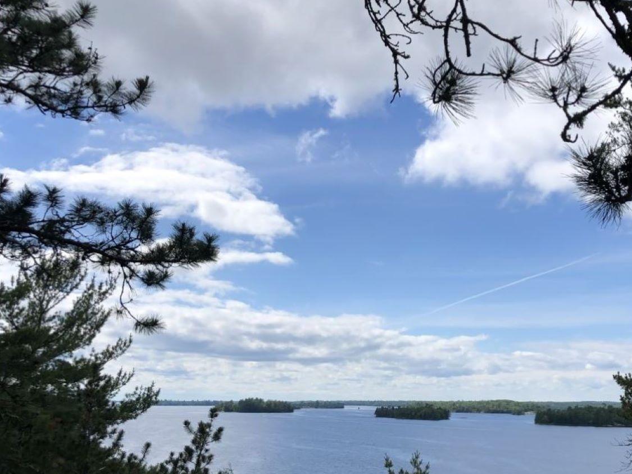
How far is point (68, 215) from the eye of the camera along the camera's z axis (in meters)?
4.25

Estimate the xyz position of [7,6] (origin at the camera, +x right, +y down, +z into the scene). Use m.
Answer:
(-2.30, -1.72, 4.71)

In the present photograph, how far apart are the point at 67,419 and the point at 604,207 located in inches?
256

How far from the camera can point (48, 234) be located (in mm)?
4259

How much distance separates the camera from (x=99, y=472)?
1002 cm

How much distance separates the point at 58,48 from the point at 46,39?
9 centimetres

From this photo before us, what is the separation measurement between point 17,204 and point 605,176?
374cm

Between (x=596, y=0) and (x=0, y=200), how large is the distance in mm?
3923

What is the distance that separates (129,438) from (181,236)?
266 ft

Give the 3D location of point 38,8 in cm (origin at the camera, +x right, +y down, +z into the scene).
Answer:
(-214, -177, 486)

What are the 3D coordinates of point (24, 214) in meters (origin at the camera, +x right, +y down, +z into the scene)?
(-2.01, -0.15, 4.24)

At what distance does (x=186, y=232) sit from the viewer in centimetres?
410

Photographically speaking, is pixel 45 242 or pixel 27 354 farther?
pixel 27 354

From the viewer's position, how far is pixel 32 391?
709cm

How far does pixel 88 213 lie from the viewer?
425 centimetres

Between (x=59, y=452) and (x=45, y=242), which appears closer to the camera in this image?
(x=45, y=242)

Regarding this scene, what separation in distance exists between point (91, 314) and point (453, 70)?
12702mm

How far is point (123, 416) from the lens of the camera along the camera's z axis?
12.1 m

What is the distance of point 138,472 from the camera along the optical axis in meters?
10.4

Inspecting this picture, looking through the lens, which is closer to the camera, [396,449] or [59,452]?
[59,452]

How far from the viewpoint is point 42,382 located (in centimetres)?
1082

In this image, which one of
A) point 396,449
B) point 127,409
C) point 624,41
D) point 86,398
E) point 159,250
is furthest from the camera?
point 396,449

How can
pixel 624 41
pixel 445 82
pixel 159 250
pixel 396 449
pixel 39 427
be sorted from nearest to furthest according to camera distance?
pixel 624 41
pixel 445 82
pixel 159 250
pixel 39 427
pixel 396 449
